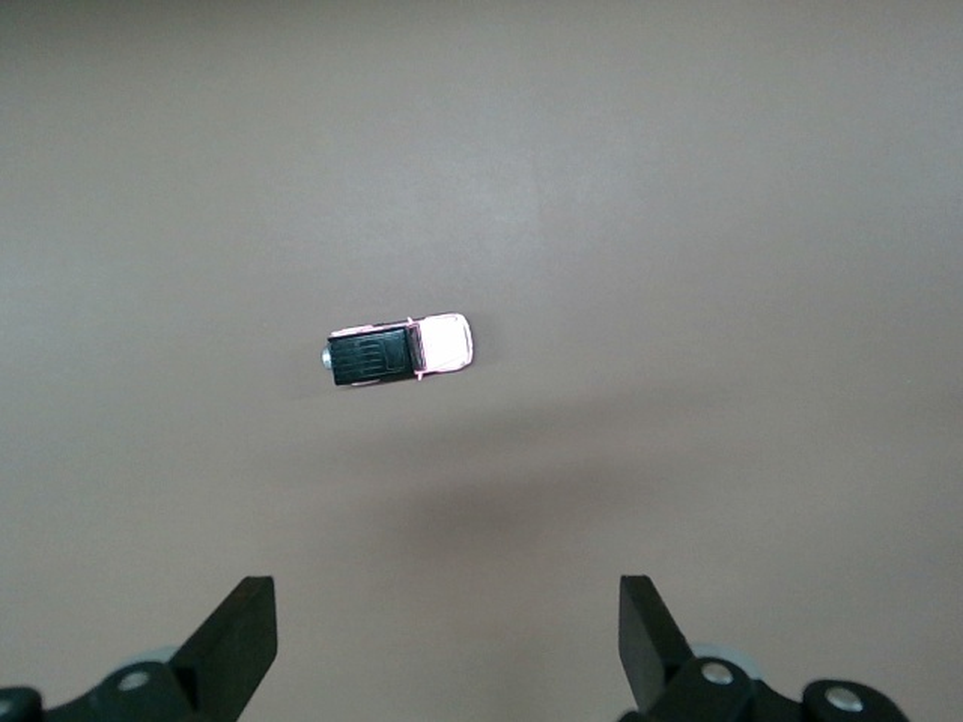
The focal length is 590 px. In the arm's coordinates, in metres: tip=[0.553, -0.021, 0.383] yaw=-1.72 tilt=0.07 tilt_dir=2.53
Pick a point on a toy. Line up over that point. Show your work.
Toy: pixel (399, 351)
Where the gripper would land: (488, 372)
Offset right in the image ≈ -0.075 m
Offset up in the image ≈ 0.027 m
Image right, in the arm's axes = (cos(yaw), sin(yaw)) = (cos(-1.72), sin(-1.72)) = (-0.149, -0.989)
Image up, in the arm's axes = (-sin(yaw), cos(yaw)) = (0.989, -0.149)
Move = offset right × image right + offset up × image up = -0.075 × (-0.149, -0.989) + 0.027 × (0.989, -0.149) = (0.038, 0.070) m
New position = tip + move = (0.553, -0.021) + (0.038, 0.070) = (0.591, 0.049) m
Length of the move = √(0.038² + 0.070²) = 0.080 m
Lined up already (within 0.02 m)? 0.080 ≥ 0.02, so no
